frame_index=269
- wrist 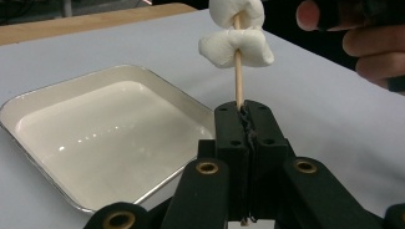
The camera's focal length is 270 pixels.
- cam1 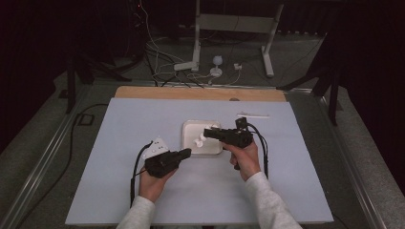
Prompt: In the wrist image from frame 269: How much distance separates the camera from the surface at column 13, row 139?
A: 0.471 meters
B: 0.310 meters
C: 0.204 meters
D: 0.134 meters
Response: C

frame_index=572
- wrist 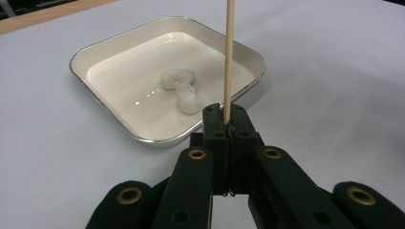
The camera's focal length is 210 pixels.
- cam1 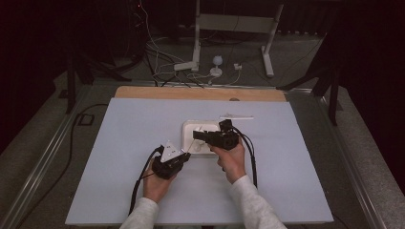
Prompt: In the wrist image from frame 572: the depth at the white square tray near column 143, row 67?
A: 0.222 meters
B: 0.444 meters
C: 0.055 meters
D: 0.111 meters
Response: A

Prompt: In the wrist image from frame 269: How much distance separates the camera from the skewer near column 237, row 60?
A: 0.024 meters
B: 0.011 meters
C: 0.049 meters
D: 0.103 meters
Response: D

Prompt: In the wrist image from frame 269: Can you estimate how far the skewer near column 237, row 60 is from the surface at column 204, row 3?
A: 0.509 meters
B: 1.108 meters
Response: B

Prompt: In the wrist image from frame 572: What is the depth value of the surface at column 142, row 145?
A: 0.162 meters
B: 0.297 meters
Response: A

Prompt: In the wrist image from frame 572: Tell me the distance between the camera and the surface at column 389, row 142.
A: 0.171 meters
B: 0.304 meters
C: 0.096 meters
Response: A

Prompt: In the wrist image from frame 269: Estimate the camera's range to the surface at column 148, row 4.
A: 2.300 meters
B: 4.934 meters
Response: A

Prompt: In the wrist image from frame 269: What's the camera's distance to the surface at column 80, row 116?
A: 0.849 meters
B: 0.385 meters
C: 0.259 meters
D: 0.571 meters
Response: C

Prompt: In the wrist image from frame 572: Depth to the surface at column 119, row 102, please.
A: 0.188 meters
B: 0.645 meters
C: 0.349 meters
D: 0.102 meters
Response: A

